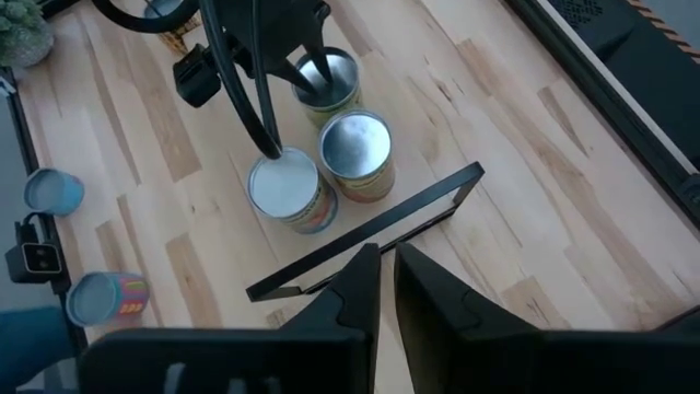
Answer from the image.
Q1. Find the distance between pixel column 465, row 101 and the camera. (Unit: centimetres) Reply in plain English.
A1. The depth of pixel column 465, row 101 is 46.9 centimeters.

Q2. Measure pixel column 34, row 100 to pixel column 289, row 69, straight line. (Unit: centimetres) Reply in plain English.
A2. Measured in 3D, the distance from pixel column 34, row 100 to pixel column 289, row 69 is 54.5 centimeters.

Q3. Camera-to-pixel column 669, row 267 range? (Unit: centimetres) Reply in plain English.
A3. The camera depth at pixel column 669, row 267 is 38.8 centimeters.

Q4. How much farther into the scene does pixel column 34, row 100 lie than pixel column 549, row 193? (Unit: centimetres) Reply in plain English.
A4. Compared with pixel column 549, row 193, pixel column 34, row 100 is farther from the lens by 14.9 centimeters.

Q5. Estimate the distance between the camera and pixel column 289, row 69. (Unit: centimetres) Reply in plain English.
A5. Pixel column 289, row 69 has a depth from the camera of 30.2 centimeters.

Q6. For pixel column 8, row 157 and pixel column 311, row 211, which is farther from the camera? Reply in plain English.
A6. Of the two, pixel column 8, row 157 and pixel column 311, row 211, the farther is pixel column 8, row 157.

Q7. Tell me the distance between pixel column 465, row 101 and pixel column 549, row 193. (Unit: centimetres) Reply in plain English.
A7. Pixel column 465, row 101 and pixel column 549, row 193 sit about 15.7 centimeters from each other.

